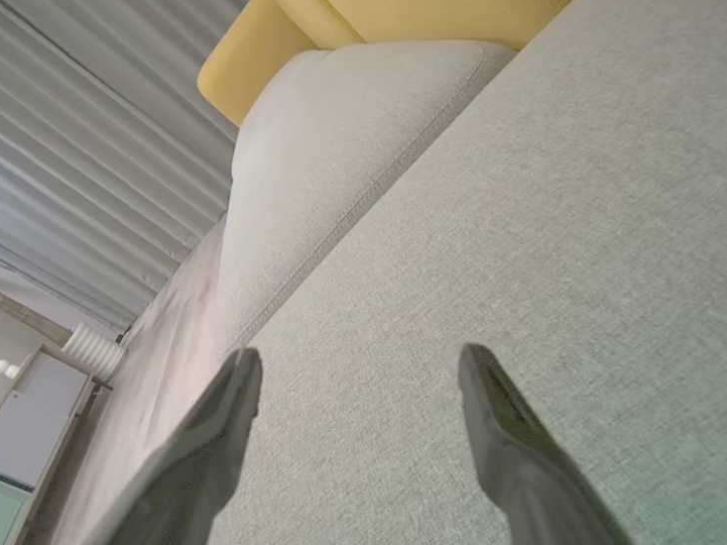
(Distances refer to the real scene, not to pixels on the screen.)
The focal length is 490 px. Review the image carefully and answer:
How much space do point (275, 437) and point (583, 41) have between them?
1.032ft

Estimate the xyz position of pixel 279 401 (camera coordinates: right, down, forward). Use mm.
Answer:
(-54, 83, 304)

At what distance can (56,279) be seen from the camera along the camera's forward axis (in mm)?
3698

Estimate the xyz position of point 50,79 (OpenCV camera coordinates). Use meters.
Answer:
(-2.040, -1.255, 3.226)

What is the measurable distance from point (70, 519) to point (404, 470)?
2.410m

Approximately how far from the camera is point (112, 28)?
3.202 metres

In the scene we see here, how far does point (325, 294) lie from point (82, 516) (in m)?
2.104

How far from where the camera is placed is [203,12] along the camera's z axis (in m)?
3.277

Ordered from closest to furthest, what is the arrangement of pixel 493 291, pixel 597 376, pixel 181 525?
1. pixel 181 525
2. pixel 597 376
3. pixel 493 291

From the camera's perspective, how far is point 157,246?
3739 mm

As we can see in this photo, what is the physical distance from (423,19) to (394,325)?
725 millimetres

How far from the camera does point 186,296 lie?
2.867 m

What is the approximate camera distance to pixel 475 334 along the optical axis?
0.704 ft

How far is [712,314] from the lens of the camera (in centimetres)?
15.0

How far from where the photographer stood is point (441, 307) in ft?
0.801

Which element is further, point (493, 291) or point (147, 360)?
point (147, 360)

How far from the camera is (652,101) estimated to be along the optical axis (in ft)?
0.762

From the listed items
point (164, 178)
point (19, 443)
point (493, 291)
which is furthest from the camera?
point (164, 178)

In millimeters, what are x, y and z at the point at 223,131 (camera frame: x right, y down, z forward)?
(-991, -993, 3547)

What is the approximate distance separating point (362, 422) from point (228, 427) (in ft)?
0.519

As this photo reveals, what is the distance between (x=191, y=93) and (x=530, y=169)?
3.591 meters

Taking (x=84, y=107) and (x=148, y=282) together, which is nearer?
(x=84, y=107)

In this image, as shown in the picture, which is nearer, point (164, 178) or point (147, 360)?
point (147, 360)
